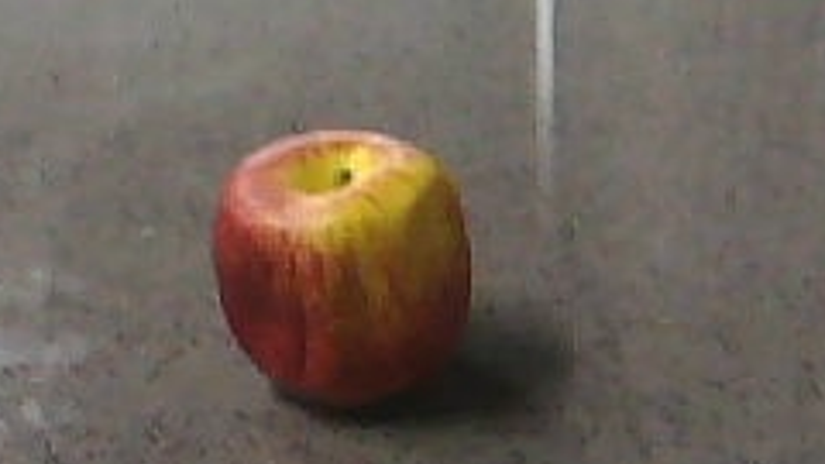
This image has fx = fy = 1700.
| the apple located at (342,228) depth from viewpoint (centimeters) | 44.3 |
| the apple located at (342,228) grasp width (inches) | 2.7 |
